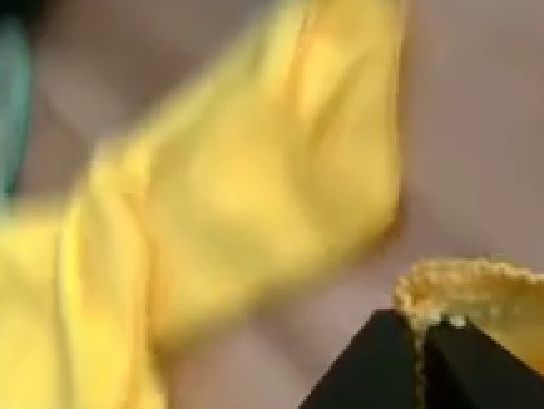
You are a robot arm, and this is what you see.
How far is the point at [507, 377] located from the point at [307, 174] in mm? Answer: 235
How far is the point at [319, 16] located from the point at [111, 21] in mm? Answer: 159
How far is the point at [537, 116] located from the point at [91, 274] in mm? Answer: 199
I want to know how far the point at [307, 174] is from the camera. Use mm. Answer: 313
